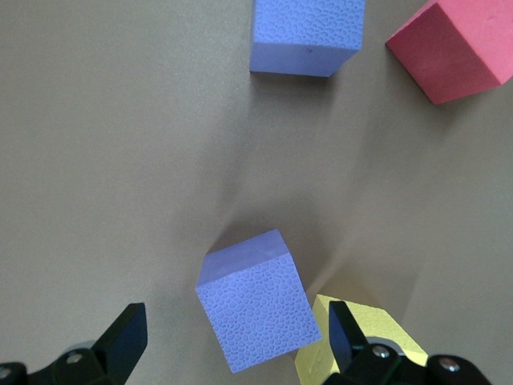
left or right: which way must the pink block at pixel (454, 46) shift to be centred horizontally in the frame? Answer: left
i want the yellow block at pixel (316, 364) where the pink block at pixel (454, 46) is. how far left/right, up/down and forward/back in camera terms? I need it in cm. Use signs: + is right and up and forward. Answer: [7.6, 20.9, -3.5]
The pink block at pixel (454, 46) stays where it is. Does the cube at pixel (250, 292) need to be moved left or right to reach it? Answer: right
